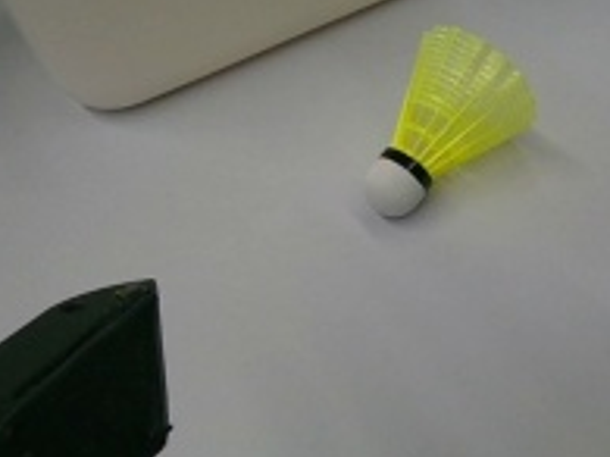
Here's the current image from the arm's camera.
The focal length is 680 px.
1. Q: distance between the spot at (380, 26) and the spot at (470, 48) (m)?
Looks like 0.130 metres.
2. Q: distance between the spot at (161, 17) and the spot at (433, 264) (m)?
Looks like 0.182 metres.
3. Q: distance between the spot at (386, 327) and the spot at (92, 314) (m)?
Looks like 0.204 metres.
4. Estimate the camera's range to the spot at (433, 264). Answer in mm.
Estimated at 281 millimetres.
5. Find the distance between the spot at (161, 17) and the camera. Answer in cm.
Estimated at 34.9 centimetres.
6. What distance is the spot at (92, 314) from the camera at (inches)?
Maybe 2.8 inches.
